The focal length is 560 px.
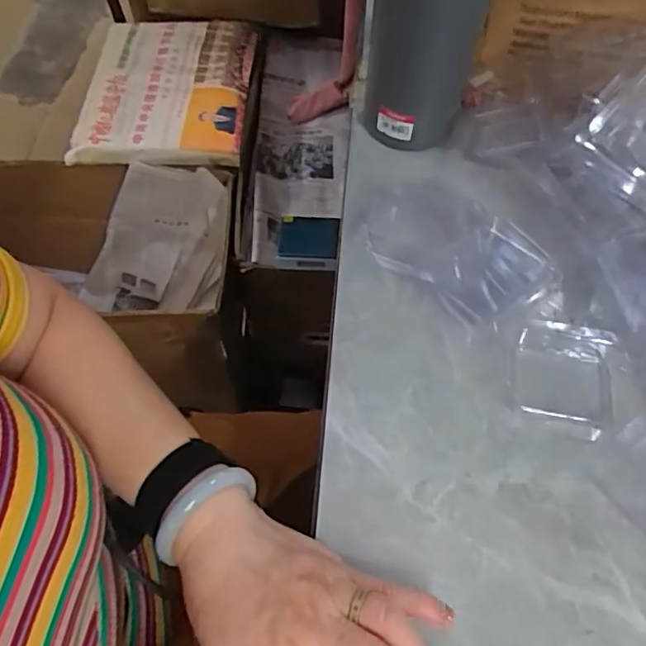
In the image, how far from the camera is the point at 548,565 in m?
0.33

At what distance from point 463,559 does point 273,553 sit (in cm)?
11.5

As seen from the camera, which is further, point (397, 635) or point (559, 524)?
point (559, 524)

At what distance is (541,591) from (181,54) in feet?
3.32

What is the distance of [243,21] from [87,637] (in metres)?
1.05

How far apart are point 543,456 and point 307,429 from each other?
0.770 feet

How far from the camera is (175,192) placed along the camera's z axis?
3.138 ft

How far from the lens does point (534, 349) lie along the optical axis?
0.40 m

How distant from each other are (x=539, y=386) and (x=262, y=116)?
0.84 m

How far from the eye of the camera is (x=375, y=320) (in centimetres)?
41.5

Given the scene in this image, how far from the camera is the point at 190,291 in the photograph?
1182 millimetres

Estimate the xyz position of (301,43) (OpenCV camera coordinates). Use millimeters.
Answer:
(-42, -563, 1132)

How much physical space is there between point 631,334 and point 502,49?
276 mm

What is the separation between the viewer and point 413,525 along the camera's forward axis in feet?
1.13

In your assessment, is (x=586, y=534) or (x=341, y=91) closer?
(x=586, y=534)

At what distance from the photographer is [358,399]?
0.38 meters

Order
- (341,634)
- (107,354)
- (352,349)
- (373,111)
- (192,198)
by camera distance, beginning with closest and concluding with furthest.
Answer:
(341,634) → (107,354) → (352,349) → (373,111) → (192,198)

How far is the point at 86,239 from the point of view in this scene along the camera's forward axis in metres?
1.12

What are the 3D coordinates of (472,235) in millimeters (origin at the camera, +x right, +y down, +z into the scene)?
(112, -65, 422)

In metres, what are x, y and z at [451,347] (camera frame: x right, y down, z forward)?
(0.093, 0.018, 0.406)

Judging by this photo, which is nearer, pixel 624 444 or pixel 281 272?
pixel 624 444

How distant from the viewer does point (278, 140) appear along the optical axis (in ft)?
3.35

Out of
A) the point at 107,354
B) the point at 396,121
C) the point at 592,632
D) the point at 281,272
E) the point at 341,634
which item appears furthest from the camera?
the point at 281,272
